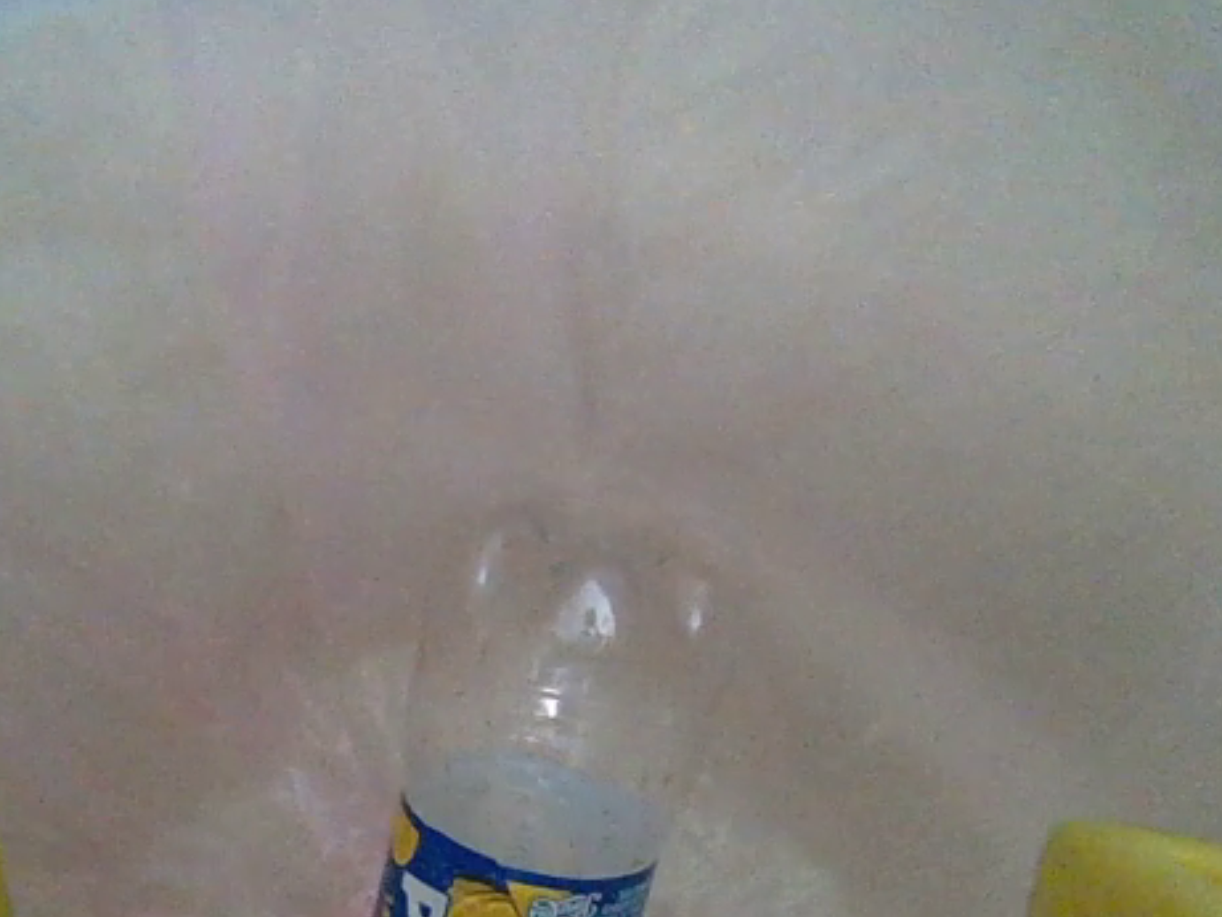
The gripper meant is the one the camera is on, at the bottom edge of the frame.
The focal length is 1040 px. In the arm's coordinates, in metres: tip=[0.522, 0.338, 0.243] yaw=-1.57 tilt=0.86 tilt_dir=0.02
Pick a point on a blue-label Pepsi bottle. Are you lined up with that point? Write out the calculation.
Blue-label Pepsi bottle: pixel (510, 905)
Going straight down, the gripper lands at: (525, 903)
Gap right in the picture ≈ -0.003 m
Gap up in the picture ≈ 0.000 m
Picture right, in the arm's axes = (cos(yaw), sin(yaw)) = (cos(-1.57), sin(-1.57)) = (0.001, -1.000)
Picture up, in the arm's axes = (-sin(yaw), cos(yaw)) = (1.000, 0.001)
Move = gap right × picture right + gap up × picture up = -0.003 × (0.001, -1.000) + 0.000 × (1.000, 0.001) = (0.000, 0.003) m
Target = tip + move = (0.522, 0.338) + (0.000, 0.003) = (0.522, 0.341) m
Distance to move = √(0.000² + 0.003²) = 0.003 m
Lined up (within 0.02 m)? 0.003 < 0.02, so yes
